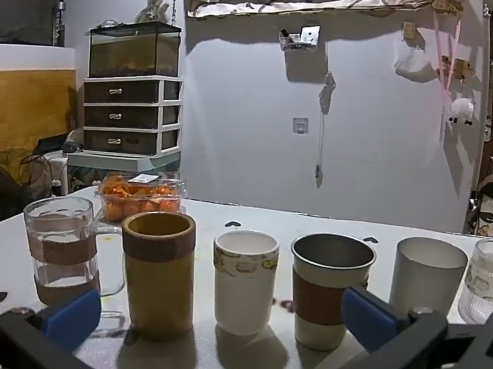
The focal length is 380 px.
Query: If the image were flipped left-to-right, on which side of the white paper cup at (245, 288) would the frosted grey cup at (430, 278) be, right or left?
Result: left
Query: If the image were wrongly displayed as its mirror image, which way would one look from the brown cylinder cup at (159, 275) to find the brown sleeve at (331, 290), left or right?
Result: left
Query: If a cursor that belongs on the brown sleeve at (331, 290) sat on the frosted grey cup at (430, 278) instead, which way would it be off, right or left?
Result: right
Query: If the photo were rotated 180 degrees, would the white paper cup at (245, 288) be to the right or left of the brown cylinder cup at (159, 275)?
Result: left
